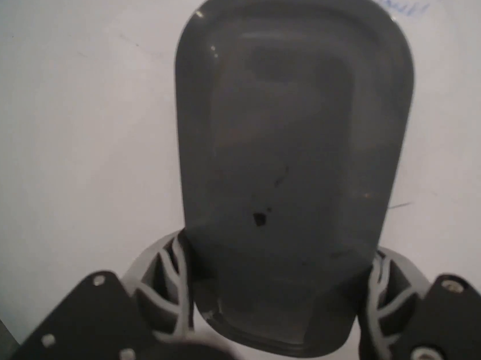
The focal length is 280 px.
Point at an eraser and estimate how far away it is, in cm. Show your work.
Location: (289, 154)
Opposite edges: (178, 145), (392, 187)
Apparent size = √((392 − 178)² + (187 − 145)²) = 218 px
Physical size ≈ 6.3 cm
Depth = focal length × physical size / apparent size = 280 × 6.3 / 218 = 8.1 cm
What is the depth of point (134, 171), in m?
0.115
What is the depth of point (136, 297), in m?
0.071
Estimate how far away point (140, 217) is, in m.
0.126
